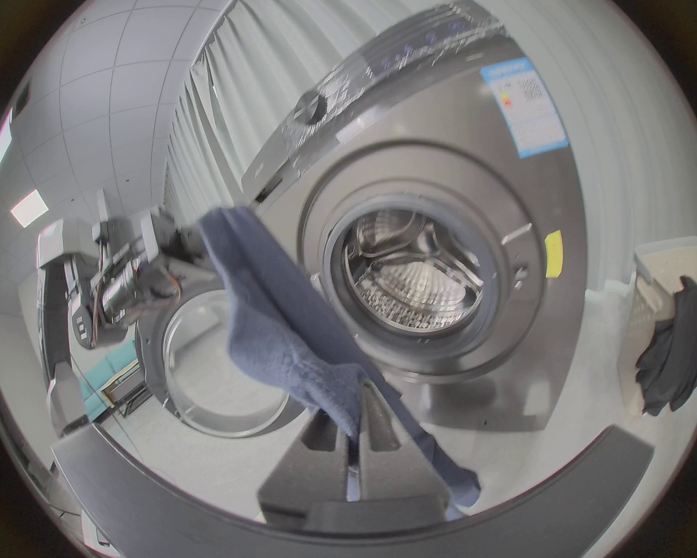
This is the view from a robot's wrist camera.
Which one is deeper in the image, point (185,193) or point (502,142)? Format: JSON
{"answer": "point (185,193)"}

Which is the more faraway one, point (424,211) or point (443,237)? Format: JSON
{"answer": "point (443,237)"}

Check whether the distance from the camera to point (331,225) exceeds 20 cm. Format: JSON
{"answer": true}

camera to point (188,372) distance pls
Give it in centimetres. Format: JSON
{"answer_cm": 29.4}

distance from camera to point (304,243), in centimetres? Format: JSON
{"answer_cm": 40.2}

